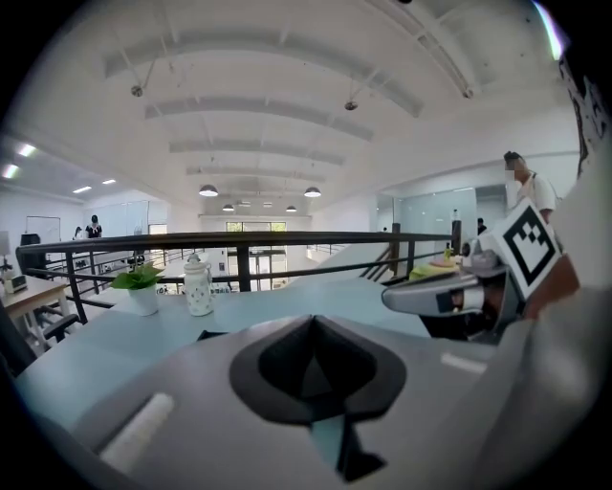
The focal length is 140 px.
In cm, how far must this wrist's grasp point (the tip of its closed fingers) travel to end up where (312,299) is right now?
48.6

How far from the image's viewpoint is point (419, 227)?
159.70 inches

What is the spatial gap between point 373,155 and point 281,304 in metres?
4.509

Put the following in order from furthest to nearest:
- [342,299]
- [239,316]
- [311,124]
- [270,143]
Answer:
[270,143]
[311,124]
[342,299]
[239,316]

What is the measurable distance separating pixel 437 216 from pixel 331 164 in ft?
12.577

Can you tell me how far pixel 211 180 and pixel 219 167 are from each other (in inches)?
31.44

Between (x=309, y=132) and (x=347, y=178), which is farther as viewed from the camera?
(x=347, y=178)

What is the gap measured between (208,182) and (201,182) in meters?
0.296

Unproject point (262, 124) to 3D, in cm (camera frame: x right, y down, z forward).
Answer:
(-116.8, -288.7, 282.6)

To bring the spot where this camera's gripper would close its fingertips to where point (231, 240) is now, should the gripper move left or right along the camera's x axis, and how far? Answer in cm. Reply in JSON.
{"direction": "left", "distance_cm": 39.4}

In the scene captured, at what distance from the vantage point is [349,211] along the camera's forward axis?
183.92 inches

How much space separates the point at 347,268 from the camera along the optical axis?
0.953m

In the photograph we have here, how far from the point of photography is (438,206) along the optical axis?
350.0 cm

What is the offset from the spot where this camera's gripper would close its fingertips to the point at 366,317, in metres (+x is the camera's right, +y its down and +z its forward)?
(0.171, 0.183, 0.304)

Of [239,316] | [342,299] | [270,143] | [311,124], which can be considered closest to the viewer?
[239,316]

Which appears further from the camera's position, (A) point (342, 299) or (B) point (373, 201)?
(B) point (373, 201)

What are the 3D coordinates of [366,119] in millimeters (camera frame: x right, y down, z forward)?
(1351, -2995, 2696)

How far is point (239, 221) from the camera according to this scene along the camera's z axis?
5.312m

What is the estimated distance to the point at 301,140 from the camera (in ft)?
11.490

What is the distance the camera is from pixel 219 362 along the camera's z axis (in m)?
0.037

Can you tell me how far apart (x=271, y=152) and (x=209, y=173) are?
7.483 feet

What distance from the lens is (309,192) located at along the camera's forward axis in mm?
4284

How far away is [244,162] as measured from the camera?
13.347 ft

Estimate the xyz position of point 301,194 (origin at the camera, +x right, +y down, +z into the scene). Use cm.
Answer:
(-38.5, -213.2, 610.8)

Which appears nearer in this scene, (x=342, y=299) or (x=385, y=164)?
(x=342, y=299)

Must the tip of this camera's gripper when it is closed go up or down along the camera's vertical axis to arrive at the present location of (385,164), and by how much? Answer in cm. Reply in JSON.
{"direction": "up", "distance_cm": 212.9}

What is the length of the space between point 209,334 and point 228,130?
440.9cm
